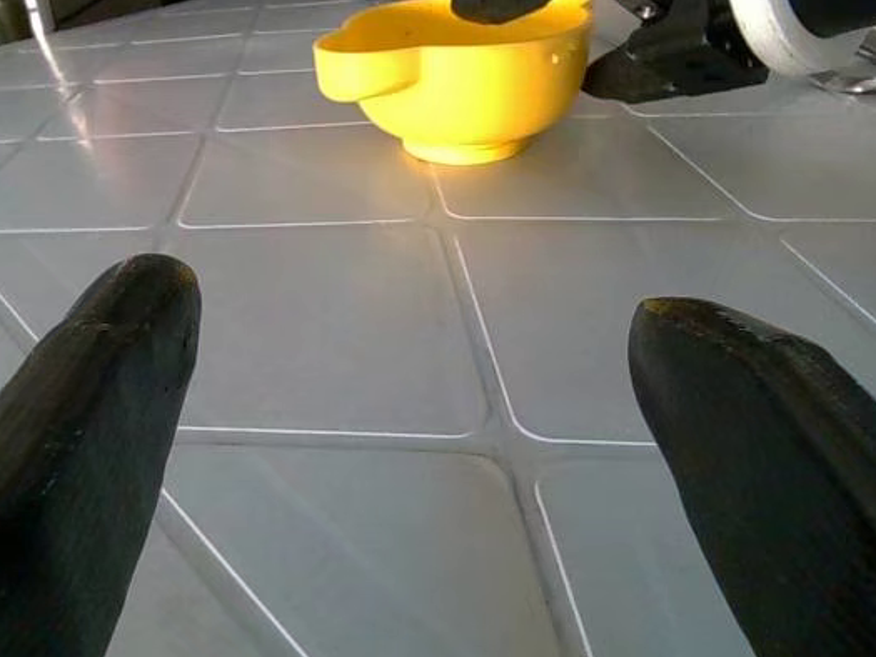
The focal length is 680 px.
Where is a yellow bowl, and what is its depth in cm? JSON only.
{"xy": [463, 90], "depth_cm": 26.4}
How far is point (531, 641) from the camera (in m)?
0.116
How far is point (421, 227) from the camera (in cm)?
24.9
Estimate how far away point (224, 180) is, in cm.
30.3
